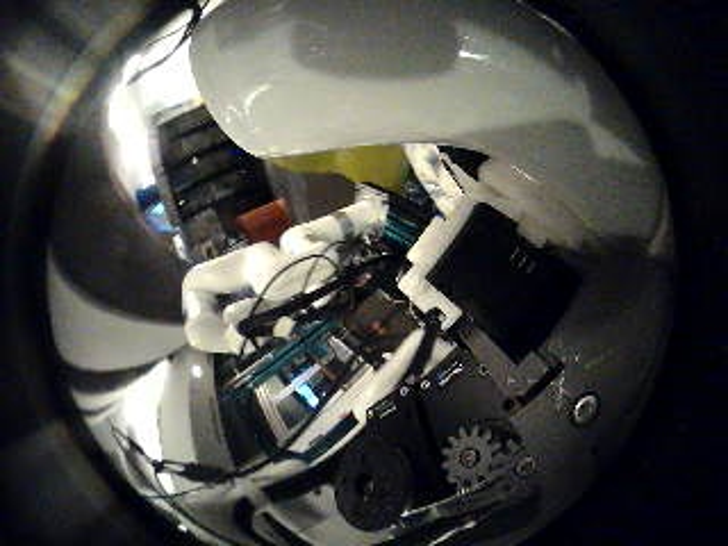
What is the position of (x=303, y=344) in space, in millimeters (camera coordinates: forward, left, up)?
(580, 210, -277)

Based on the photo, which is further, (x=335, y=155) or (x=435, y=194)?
(x=335, y=155)

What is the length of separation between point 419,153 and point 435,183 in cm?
7.3

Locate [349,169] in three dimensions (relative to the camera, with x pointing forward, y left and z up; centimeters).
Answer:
(85.3, 6.6, 53.5)

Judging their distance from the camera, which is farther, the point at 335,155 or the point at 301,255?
the point at 335,155

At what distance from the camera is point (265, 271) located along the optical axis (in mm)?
306

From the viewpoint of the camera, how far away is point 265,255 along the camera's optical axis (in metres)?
0.323

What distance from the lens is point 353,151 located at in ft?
2.574

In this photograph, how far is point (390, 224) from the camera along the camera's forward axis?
0.567m

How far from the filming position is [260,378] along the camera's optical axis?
18.91 inches

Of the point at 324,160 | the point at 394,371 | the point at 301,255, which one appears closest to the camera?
the point at 394,371

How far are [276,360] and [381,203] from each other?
0.646 metres

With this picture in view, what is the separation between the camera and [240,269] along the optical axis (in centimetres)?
31.7

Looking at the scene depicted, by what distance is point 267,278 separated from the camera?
304mm

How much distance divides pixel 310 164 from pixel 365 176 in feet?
0.960

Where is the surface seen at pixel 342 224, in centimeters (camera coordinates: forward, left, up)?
(48.0, 5.4, 12.6)

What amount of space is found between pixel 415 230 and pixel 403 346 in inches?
14.21

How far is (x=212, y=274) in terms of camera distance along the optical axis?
0.950 ft

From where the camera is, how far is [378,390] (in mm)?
206

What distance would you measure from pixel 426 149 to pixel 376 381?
17.13 inches

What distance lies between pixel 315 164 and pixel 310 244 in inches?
25.67

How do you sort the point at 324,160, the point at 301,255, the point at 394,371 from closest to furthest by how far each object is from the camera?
the point at 394,371
the point at 301,255
the point at 324,160

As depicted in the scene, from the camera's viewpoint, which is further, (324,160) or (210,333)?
(324,160)
